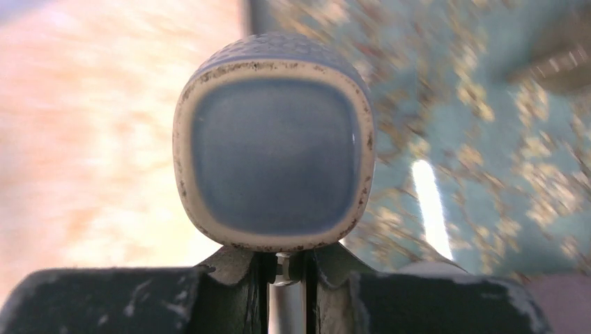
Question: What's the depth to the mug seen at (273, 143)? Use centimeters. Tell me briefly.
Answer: Seen from the camera, the mug seen at (273, 143) lies at a depth of 7.5 centimetres.

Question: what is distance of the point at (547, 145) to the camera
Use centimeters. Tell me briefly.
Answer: Seen from the camera, the point at (547, 145) lies at a depth of 22.9 centimetres.

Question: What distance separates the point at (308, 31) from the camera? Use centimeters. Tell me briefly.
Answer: From the viewpoint of this photo, the point at (308, 31) is 26.4 centimetres away.

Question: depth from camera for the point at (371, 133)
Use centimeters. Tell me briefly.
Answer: Seen from the camera, the point at (371, 133) lies at a depth of 7.6 centimetres.

